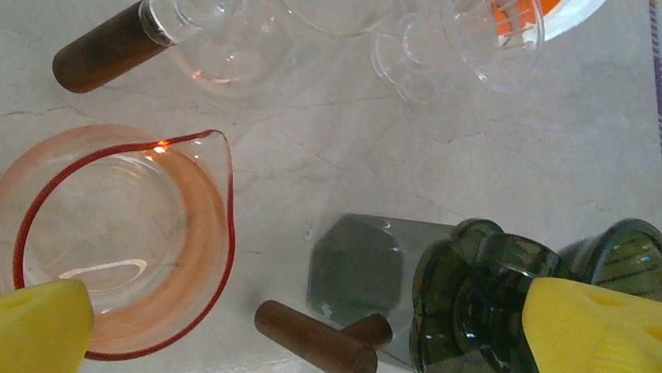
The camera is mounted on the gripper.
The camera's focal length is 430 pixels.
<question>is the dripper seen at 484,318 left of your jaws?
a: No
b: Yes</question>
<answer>a</answer>
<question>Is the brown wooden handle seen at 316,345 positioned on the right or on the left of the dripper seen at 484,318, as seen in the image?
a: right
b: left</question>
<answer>b</answer>
